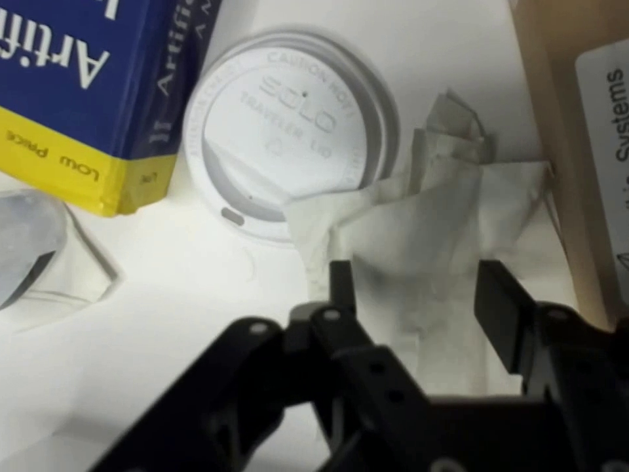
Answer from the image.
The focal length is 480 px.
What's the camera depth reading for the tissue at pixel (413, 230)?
about 17.9 cm
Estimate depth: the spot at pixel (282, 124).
about 18.8 cm
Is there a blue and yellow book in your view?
Yes, at the upper left.
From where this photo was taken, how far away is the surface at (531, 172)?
about 16.8 cm
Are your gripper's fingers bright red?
No, the gripper's fingers are black.
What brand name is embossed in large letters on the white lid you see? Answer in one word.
Solo
